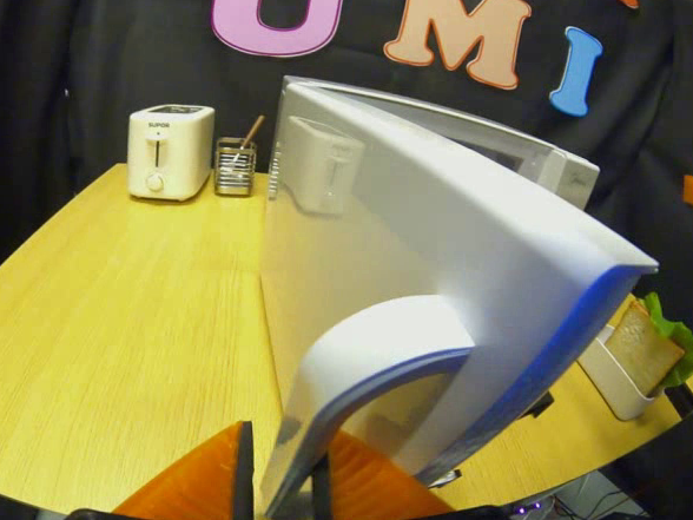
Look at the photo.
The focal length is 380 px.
### For this image, determine the depth of pixel x=437, y=221. Reply in plain English.
11.1cm, roughly.

### Who is nearer to the camera, pixel x=39, y=91 or pixel x=406, y=416? Reply in plain English.
Pixel x=406, y=416 is closer.

### What's the spatial distance between pixel x=427, y=447 and pixel x=406, y=416? Reply in plain English.
Somewhere around 1.5cm.

### How much distance separates the camera from pixel x=502, y=63? Reply in plain English.
72.4cm from the camera.

### closest to cam between pixel x=427, y=447 and pixel x=315, y=317? Reply in plain English.
Going with pixel x=427, y=447.

